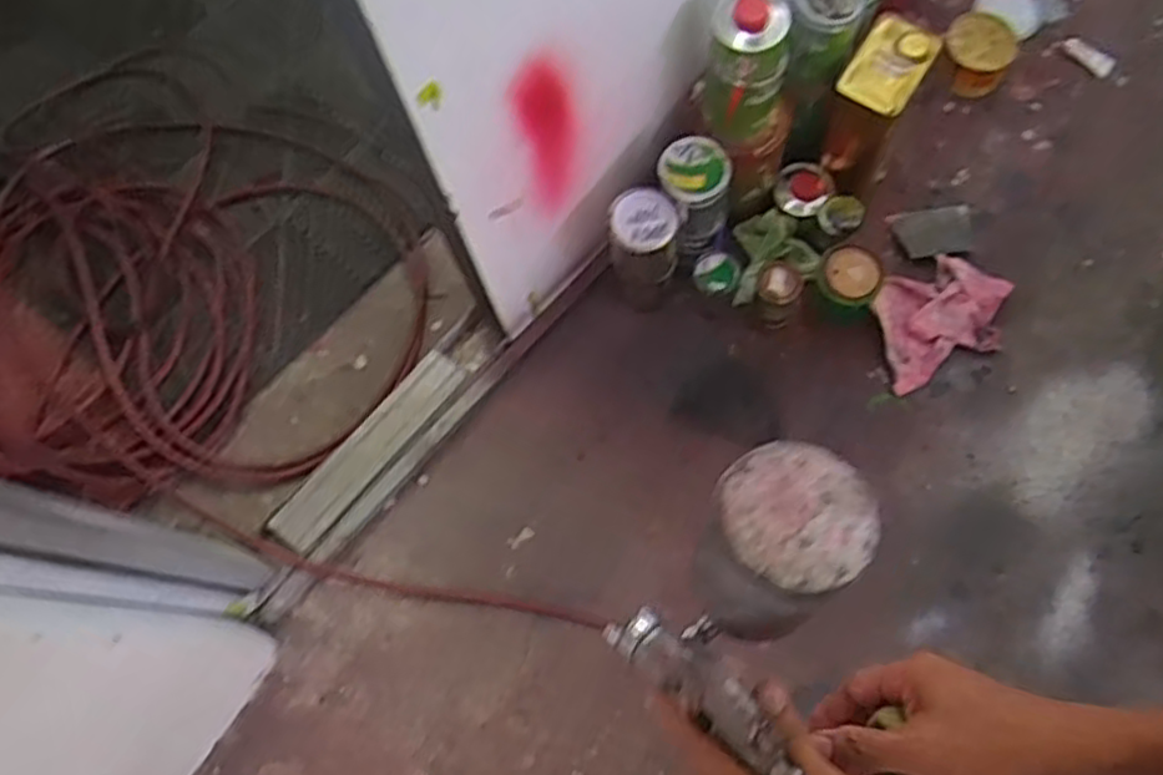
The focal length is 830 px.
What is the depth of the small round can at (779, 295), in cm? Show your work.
Edges: (779, 262), (779, 327)
Physical span ~ 10.5 cm
Span in pixels = 327 - 262 = 65 px
Distance = focal length * physical span / span in pixels = 830 * 10.5 / 65 = 134.1 cm
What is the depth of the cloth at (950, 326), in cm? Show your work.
Edges: (881, 335), (1013, 285)
Physical span ~ 23.6 cm
Span in pixels = sqrt((1013 - 881)**2 + (335 - 285)**2) = 141 px
Distance = focal length * physical span / span in pixels = 830 * 23.6 / 141 = 138.9 cm
